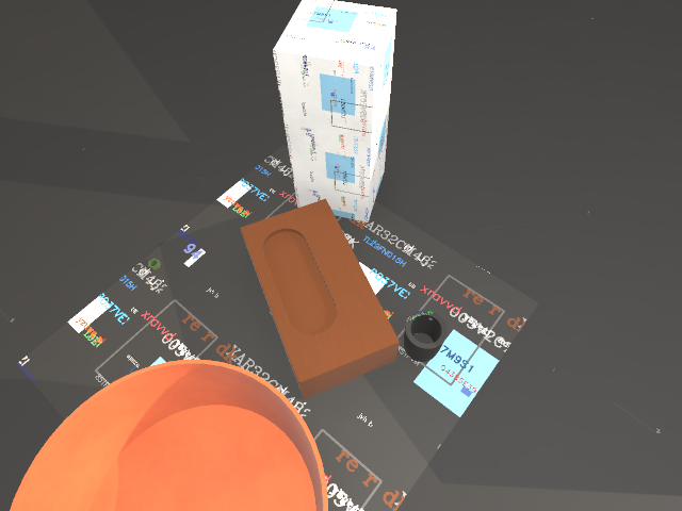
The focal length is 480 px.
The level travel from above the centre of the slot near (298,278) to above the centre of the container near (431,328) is 113 mm.
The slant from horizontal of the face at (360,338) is 0°.
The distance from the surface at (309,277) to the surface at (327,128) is 125 mm.
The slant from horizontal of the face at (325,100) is 90°.
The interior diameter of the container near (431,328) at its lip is 25 mm.
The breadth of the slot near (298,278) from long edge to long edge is 39 mm.
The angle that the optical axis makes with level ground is 58°.
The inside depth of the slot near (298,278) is 5 mm.
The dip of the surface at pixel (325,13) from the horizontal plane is 0°.
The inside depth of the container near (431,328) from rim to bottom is 33 mm.
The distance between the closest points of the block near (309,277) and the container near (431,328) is 9 mm.
